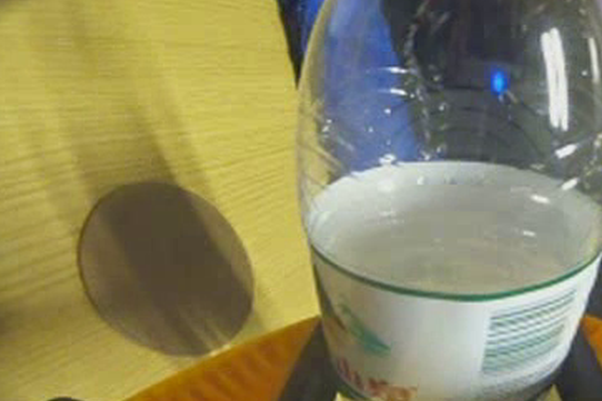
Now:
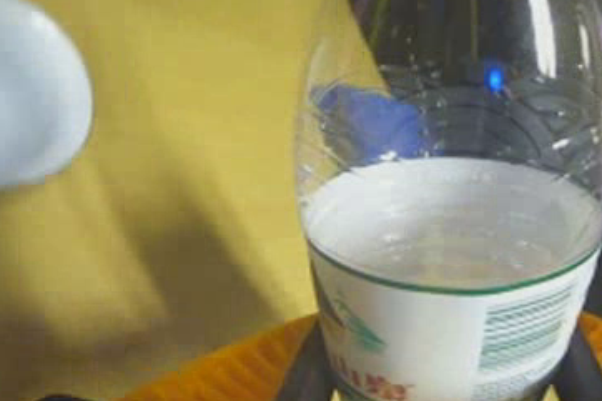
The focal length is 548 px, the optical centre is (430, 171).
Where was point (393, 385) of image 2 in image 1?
moved
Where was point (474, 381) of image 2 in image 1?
moved
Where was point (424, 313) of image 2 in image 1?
moved
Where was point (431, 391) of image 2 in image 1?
moved
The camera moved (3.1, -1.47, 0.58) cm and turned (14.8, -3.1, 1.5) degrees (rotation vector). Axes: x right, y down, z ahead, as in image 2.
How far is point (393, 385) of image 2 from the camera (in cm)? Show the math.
In image 1: it moved, so can't triangulate
Estimated depth ≈ 11.0 cm
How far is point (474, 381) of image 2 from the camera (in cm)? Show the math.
In image 1: it moved, so can't triangulate
Estimated depth ≈ 10.7 cm
